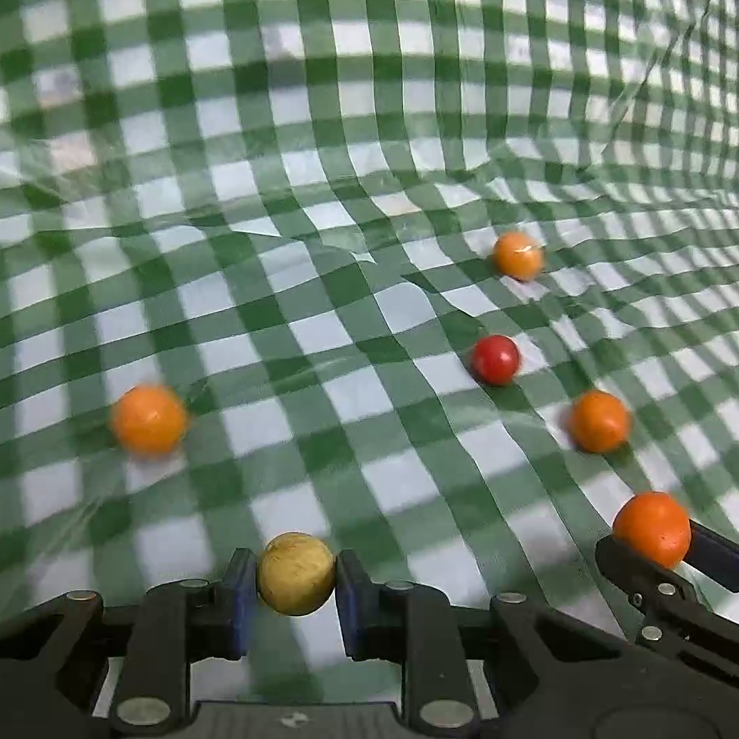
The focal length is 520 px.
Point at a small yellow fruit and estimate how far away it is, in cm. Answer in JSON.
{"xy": [294, 573], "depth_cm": 12.5}
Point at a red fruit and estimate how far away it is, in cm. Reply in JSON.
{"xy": [495, 359], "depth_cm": 28.7}
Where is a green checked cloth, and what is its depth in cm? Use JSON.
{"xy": [244, 182], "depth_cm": 37.2}
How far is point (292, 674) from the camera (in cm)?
20.2
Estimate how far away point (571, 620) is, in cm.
8.0
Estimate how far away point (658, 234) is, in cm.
41.4
